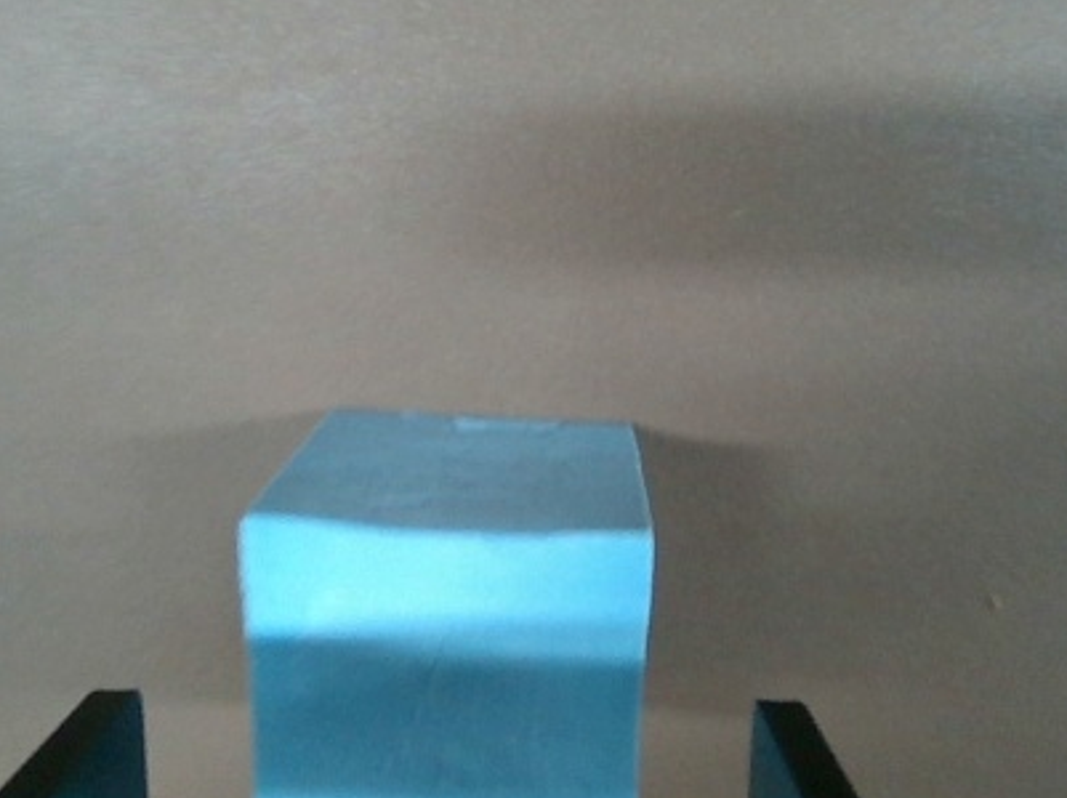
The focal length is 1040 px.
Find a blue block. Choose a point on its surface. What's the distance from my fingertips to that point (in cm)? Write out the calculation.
Where the fingertips would meet: at (449, 760), depth ≈ 16.4 cm
Blue block: at (451, 639), depth ≈ 14.6 cm
Forward = object depth − fingertip depth = 14.6 − 16.4 = -1.8 cm
Right of the fingertips ≈ 0.1 cm
Down from the fingertips ≈ -2.4 cm
Total distance = √(forward² + right² + down²) = √((-1.8)² + 0.1² + (-2.4)²) = 3.0 cm
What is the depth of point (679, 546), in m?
0.209
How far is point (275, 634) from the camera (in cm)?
14.7
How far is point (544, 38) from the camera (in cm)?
19.0
